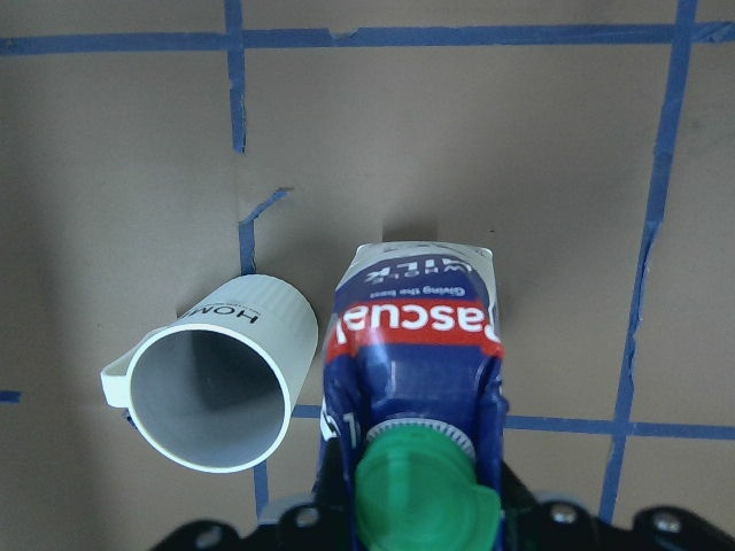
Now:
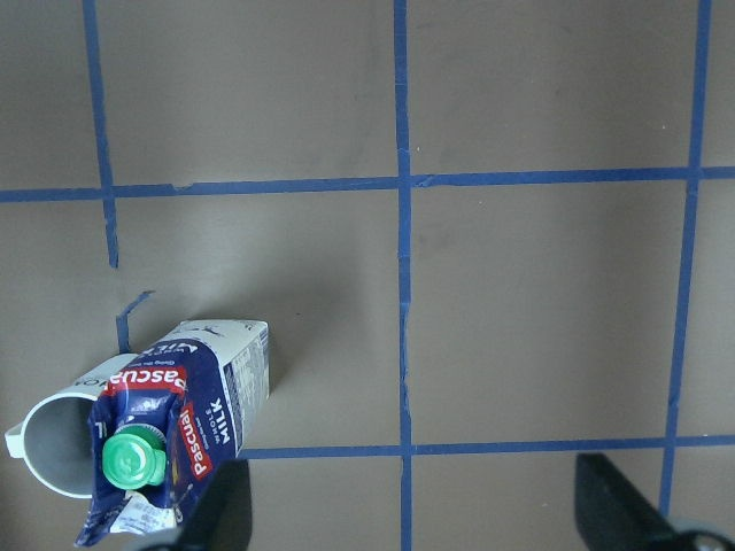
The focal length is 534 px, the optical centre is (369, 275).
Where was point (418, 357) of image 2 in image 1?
[660, 302]
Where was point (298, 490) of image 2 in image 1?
hidden
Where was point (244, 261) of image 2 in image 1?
[423, 149]
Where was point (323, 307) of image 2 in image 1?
[531, 222]
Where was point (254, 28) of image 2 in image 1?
out of view
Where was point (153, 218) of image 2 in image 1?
[298, 81]
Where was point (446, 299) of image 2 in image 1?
[717, 219]
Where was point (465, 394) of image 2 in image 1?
[719, 357]
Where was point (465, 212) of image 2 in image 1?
out of view
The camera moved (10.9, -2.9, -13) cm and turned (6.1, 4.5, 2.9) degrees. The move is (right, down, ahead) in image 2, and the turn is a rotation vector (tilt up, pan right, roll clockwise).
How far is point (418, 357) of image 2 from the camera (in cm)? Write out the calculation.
Same point in image 1: (660, 302)
Lens distortion: small
Corrected for the turn = (660, 302) rotated by (-6.1, -4.5, -2.9) degrees = (613, 344)
Shift in x = 613 − 418 = 195 px
Pixels from centre = 613 − 369 = 244 px
Depth = (focal length × move right − pixels from centre × move ahead) ÷ shift = (534 × 10.9 − 244 × (-13)) ÷ 195 = (5820.6 − (-3172)) ÷ 195 = 8992.6 ÷ 195 = 46.1 cm
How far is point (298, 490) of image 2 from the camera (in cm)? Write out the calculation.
Same point in image 1: hidden, so can't triangulate
Depth by eye ≈ 48.8 cm
